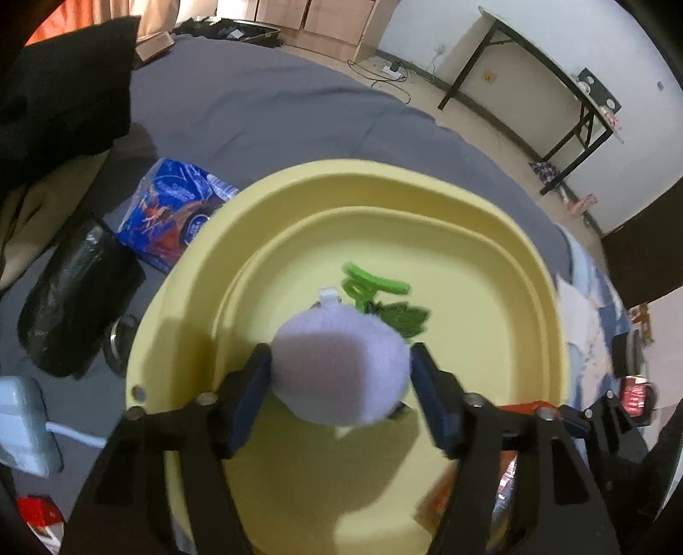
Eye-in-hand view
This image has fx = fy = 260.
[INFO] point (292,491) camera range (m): 0.100
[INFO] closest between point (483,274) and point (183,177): point (183,177)
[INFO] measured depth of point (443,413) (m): 0.068
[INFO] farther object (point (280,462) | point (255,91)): point (255,91)
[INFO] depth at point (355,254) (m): 0.139
